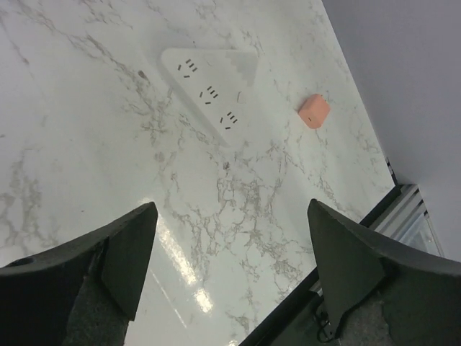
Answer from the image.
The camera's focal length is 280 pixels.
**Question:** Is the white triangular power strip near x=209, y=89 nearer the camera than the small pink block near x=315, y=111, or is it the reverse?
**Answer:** The white triangular power strip

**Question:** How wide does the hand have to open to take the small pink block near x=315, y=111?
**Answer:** 5.2cm

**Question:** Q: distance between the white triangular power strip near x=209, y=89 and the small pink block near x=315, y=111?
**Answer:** 19.7cm

